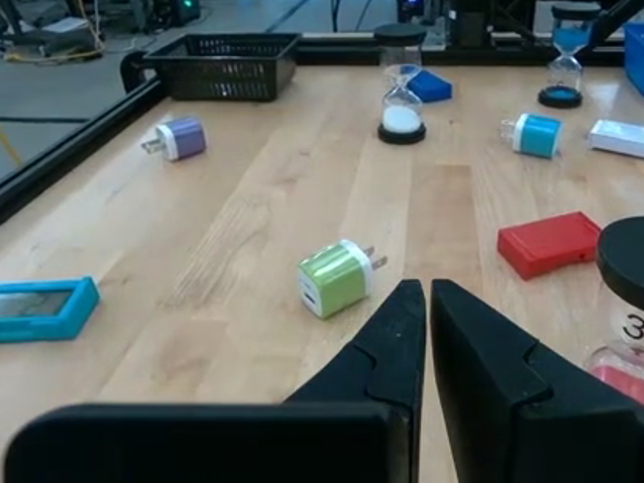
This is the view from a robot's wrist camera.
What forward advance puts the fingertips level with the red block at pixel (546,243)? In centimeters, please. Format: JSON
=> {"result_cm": 18.4}
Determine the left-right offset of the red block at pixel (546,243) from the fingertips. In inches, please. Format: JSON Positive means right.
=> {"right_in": 3.7}
